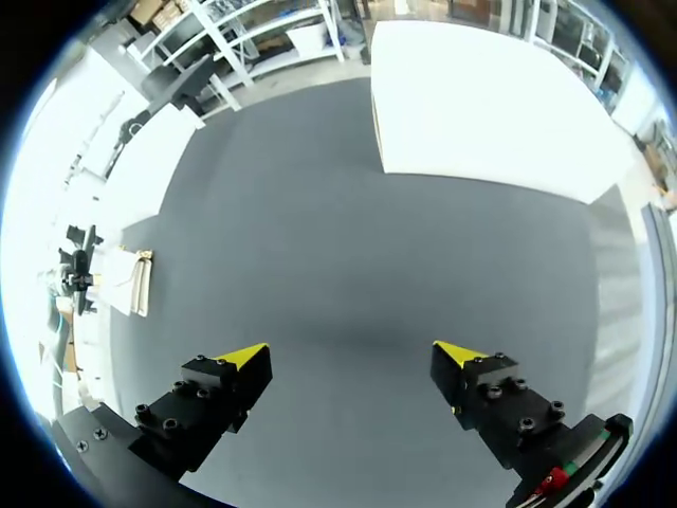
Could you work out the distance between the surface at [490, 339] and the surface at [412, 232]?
15.9 cm

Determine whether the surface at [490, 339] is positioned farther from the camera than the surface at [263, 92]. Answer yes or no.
No

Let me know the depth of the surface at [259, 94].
169.0 cm

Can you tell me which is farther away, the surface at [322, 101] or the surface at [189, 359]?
The surface at [322, 101]

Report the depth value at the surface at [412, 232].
26.1 cm

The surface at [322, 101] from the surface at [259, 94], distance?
211.1 cm

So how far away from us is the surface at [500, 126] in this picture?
16.5 cm

